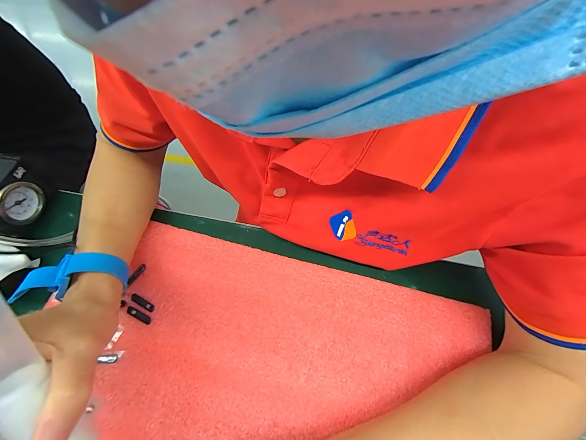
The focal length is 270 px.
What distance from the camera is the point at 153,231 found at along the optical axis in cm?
29.5

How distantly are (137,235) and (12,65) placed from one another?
0.592m

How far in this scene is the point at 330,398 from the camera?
0.225 m

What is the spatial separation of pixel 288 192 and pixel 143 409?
8.61 inches

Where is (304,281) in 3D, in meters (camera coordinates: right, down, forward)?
(0.011, 0.062, 0.269)

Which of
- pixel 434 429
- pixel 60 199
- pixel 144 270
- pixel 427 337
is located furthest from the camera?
pixel 60 199

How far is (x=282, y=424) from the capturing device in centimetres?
21.6

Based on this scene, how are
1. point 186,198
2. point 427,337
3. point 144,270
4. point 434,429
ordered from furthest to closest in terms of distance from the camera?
point 186,198, point 144,270, point 427,337, point 434,429

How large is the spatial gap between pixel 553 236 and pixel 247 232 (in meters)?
0.252

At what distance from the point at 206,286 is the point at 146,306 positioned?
0.189 feet

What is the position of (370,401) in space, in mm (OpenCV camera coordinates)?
(64, 151, 224)

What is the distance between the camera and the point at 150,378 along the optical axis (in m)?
0.231

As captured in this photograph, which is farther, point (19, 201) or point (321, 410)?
point (19, 201)

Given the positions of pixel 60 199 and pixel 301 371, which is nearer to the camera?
pixel 301 371

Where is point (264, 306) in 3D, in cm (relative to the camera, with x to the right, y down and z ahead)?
(-2.8, 8.3, 25.7)

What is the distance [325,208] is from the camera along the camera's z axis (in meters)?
0.241

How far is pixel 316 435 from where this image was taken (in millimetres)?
213

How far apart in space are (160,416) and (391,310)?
218 millimetres

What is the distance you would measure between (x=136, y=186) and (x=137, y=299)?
0.385 feet

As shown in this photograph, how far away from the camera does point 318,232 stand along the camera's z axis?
0.259 metres

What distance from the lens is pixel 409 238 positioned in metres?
0.216

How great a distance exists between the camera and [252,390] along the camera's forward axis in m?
0.227

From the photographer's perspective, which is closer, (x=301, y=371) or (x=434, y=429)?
(x=434, y=429)
